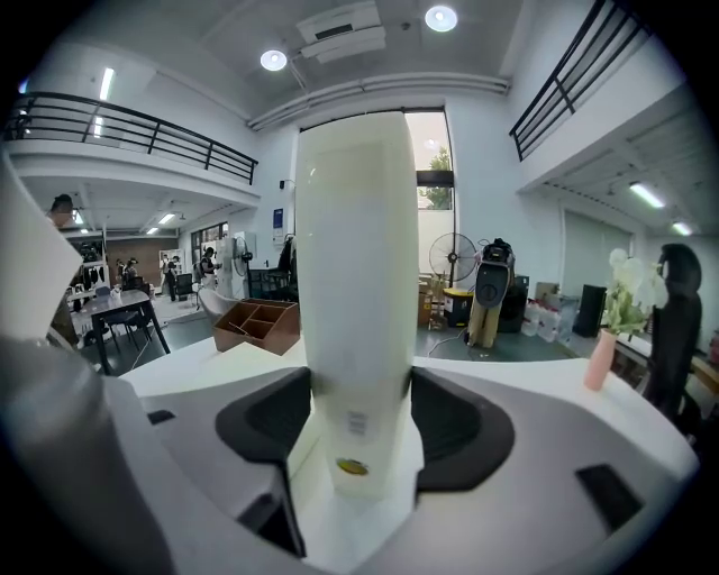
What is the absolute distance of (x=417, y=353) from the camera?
1.771 metres

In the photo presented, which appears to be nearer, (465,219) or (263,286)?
(465,219)

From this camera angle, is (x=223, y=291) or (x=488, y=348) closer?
(x=488, y=348)

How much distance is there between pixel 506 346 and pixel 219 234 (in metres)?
7.400

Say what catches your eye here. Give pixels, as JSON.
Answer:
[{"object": "upright box", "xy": [354, 303]}]

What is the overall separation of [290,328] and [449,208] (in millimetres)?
3559

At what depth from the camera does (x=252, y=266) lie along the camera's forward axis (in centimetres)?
398.2

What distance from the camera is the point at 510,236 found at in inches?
93.11

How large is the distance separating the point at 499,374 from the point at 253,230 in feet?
16.525

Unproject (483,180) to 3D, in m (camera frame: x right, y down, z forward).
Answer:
(2.280, -1.881, 2.371)

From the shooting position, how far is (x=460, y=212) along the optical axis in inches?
103.24

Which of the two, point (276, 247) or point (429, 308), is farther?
point (276, 247)

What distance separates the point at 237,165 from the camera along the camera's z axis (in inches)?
124.05

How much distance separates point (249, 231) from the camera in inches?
155.37

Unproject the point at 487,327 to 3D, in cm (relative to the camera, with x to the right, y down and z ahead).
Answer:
(154.6, 53.0, 170.9)

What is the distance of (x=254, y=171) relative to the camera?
12.072 ft

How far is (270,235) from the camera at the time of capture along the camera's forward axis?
149.09 inches

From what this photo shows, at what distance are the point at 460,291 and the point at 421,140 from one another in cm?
316.3
